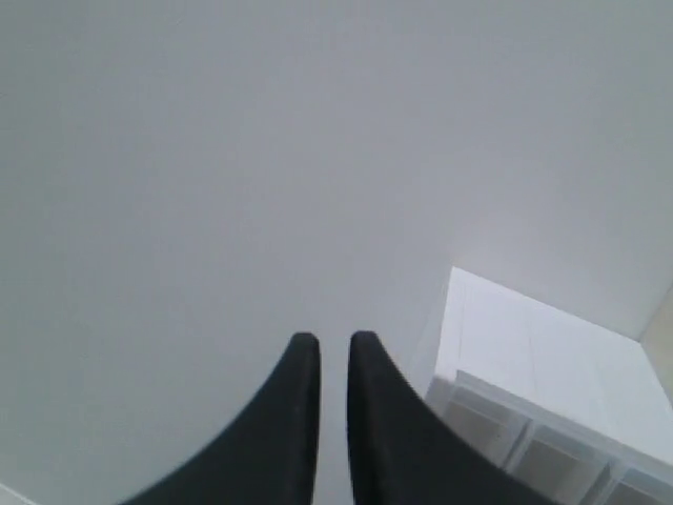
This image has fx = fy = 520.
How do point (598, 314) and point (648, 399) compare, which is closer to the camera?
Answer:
Point (648, 399) is closer.
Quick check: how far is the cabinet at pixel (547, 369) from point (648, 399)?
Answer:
The distance is about 12.0 cm.
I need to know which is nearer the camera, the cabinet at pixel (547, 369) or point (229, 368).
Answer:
Going with the cabinet at pixel (547, 369).
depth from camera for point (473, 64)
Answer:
Somewhere near 62.1 cm.
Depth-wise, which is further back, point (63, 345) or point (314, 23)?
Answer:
Looks like point (63, 345).
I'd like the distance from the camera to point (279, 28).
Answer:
Maybe 64.9 cm.
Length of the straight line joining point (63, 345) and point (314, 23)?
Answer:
63.6 cm or so.
